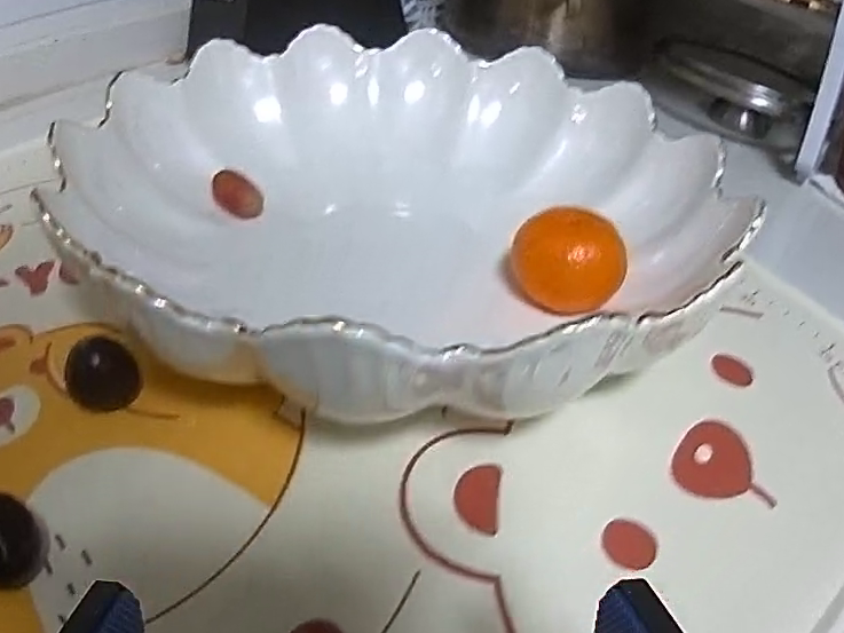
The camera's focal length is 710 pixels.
Judged by distance to the camera, the bowl at x=393, y=366 versus the tangerine is closer.
Left/right direction to push the bowl at x=393, y=366 to the tangerine: right.
Vertical direction of the tangerine from the bowl at x=393, y=366 in the frame: up
